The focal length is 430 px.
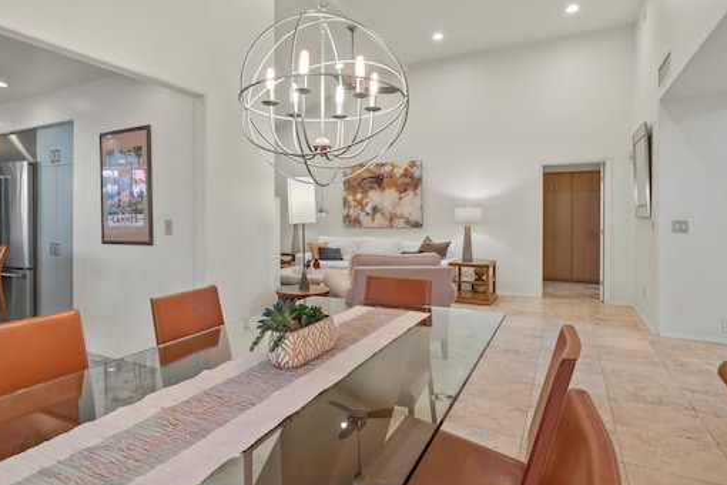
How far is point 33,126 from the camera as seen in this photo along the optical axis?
4.15 m

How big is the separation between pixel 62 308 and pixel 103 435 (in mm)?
3926

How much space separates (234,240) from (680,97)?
4430 millimetres

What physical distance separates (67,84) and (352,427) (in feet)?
14.2

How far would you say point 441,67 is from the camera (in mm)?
7321

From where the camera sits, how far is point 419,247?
709cm

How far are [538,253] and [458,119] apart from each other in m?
2.52

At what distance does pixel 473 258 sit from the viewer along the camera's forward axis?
7190 millimetres

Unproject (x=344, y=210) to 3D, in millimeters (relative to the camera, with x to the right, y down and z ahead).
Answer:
(-389, -617, 8123)

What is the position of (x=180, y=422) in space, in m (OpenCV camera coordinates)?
(-0.47, 0.46, 1.07)

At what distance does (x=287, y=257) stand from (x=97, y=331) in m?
4.16

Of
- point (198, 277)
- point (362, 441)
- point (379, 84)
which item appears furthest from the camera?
point (198, 277)

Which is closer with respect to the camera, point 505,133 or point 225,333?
point 225,333

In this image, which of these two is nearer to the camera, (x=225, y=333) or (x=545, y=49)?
(x=225, y=333)

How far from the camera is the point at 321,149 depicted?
2.41 m

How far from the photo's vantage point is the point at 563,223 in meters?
8.48

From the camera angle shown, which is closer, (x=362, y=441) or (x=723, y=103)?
(x=362, y=441)

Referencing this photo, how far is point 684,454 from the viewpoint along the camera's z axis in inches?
92.5

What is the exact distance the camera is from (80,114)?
380 centimetres

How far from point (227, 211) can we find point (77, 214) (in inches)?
68.4

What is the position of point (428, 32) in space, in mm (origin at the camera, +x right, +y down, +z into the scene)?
(932, -3082, 6268)

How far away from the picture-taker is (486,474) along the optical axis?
1323mm

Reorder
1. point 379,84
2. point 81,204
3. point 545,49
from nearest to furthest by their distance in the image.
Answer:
point 379,84 < point 81,204 < point 545,49
